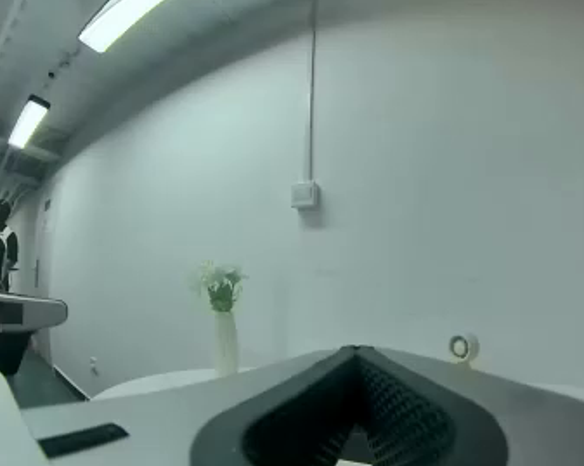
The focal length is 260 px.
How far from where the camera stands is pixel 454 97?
2.357 ft

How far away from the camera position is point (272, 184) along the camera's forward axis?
104.6cm

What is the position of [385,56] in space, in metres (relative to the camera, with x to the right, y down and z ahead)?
(0.347, -0.722, 0.886)

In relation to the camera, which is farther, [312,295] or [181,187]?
[181,187]

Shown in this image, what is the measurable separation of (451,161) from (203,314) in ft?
3.743

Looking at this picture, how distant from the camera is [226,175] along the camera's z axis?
47.26 inches

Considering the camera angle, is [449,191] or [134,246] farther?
[134,246]

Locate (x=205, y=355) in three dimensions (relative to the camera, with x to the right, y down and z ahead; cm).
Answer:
(-39.1, 52.8, 109.9)

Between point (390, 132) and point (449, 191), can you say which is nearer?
point (449, 191)

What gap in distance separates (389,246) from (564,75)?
901 millimetres

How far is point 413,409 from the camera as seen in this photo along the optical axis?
6.8 cm

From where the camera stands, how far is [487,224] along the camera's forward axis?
0.618 meters

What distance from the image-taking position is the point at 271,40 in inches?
49.81

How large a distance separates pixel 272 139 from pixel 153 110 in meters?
1.284

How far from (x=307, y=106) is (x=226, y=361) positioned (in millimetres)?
970

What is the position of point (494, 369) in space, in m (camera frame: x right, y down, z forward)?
(0.544, 0.398, 0.541)

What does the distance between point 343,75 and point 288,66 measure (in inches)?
12.80

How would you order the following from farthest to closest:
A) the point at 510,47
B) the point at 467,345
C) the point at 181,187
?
the point at 181,187 → the point at 510,47 → the point at 467,345

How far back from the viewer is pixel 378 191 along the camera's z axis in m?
0.813

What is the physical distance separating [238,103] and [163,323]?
3.797 feet

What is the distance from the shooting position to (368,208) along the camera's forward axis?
823mm

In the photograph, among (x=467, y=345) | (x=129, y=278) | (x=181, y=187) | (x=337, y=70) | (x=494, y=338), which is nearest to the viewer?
(x=467, y=345)

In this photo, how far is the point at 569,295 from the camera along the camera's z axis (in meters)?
0.459
